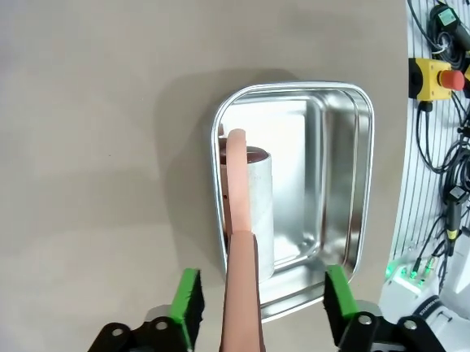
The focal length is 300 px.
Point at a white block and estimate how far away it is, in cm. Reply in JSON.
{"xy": [260, 196], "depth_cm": 20.1}
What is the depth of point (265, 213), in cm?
20.9
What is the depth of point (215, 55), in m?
0.198
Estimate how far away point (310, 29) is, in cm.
22.0
